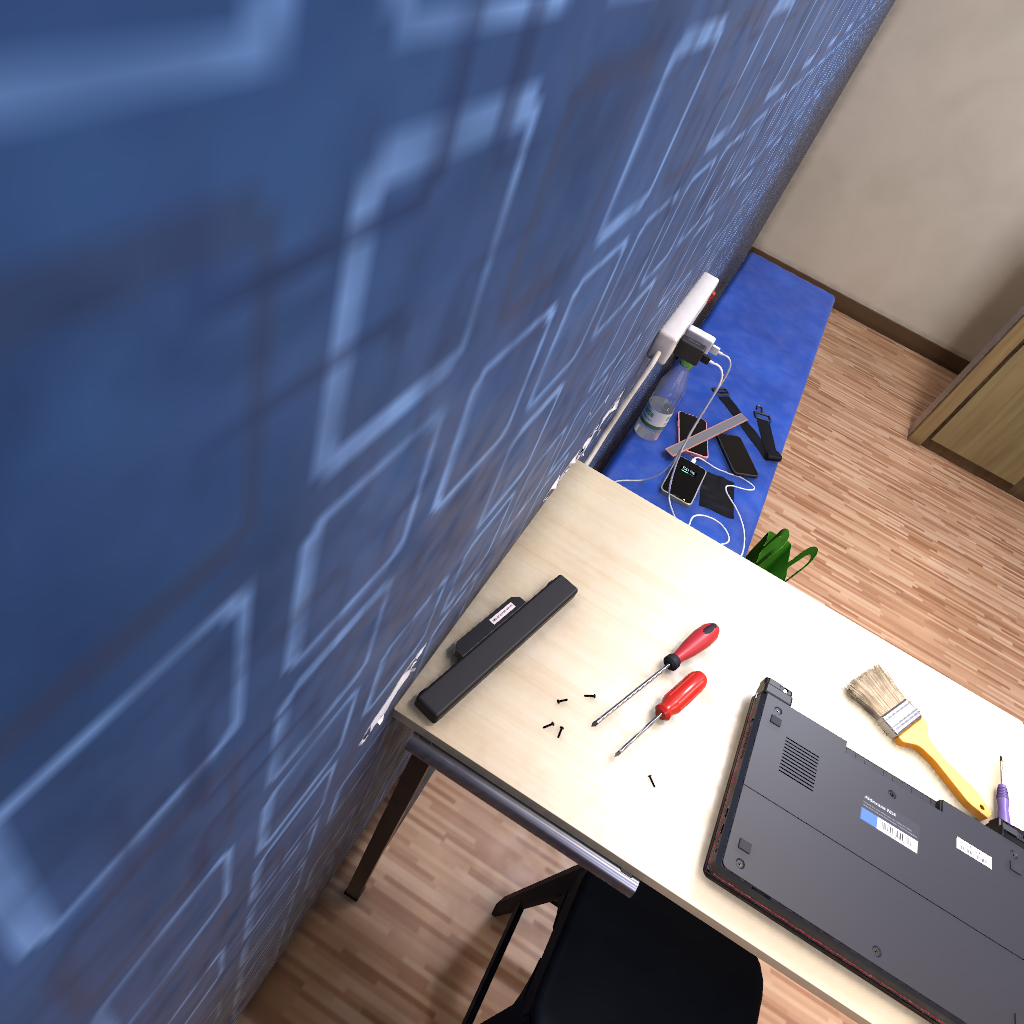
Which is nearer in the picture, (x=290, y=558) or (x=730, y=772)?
(x=290, y=558)

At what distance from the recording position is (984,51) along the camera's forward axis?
290.2 centimetres

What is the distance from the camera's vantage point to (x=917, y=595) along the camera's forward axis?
2353 millimetres

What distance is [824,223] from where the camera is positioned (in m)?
3.502

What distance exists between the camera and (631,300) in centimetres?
69.6

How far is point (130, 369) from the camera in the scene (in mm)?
132

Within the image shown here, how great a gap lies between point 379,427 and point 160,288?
5.44 inches

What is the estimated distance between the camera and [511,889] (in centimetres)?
138.4

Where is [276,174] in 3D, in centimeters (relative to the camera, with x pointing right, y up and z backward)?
(-4.5, 6.5, -13.9)

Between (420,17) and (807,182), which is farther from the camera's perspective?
(807,182)

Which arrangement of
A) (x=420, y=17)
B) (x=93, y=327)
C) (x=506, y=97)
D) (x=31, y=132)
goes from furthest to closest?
(x=506, y=97)
(x=420, y=17)
(x=93, y=327)
(x=31, y=132)

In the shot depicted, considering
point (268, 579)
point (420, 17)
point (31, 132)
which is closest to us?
point (31, 132)

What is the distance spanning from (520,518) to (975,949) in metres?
0.642

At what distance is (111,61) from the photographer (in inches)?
3.82

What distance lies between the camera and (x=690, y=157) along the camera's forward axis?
553 mm

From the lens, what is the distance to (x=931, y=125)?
3109 millimetres

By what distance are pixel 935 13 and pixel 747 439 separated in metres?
2.383

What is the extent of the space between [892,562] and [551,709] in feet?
6.711

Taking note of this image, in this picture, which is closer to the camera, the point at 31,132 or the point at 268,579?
the point at 31,132

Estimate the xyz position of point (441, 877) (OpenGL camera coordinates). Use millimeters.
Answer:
(-133, -688, -1360)

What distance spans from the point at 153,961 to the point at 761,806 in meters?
0.584

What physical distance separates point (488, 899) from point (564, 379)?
1.140m

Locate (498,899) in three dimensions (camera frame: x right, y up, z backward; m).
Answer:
(-0.025, -0.732, -1.365)
